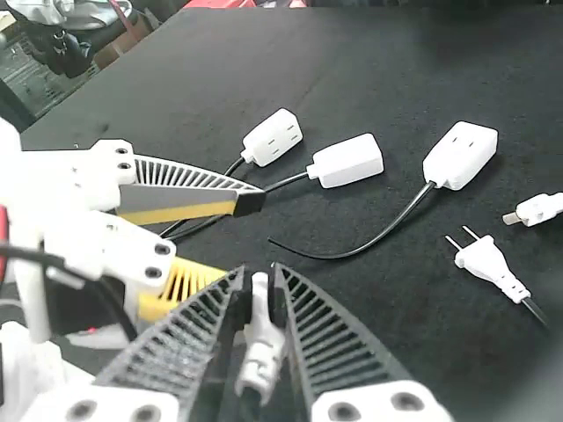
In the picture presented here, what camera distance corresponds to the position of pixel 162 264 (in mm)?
134

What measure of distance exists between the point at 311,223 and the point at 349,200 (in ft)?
0.115

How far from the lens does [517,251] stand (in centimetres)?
24.6

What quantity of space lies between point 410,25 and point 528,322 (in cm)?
33.8

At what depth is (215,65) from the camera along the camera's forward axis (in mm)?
528

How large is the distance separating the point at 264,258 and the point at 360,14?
0.342 metres

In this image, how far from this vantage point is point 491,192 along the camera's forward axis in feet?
0.907

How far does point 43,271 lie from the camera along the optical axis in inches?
4.96

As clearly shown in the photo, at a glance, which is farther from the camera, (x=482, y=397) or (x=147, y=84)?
(x=147, y=84)

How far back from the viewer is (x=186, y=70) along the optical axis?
1.792 feet

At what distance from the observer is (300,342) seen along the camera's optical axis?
9.5 centimetres

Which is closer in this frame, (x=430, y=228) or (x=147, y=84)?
(x=430, y=228)

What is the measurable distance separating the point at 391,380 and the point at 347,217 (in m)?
0.223

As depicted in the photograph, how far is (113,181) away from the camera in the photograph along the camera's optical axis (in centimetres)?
17.3

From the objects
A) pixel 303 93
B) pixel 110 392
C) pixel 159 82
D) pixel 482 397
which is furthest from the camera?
pixel 159 82

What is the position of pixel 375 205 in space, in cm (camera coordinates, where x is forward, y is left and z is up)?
(30.2, -6.6, 0.5)

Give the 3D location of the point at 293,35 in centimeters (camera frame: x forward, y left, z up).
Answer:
(50.5, -0.6, 22.3)

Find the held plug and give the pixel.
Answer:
(253,344)
